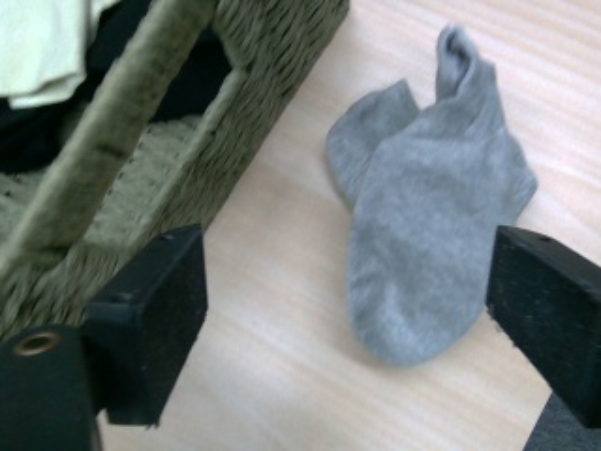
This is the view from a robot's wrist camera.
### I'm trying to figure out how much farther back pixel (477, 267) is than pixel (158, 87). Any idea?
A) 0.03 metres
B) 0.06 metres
B)

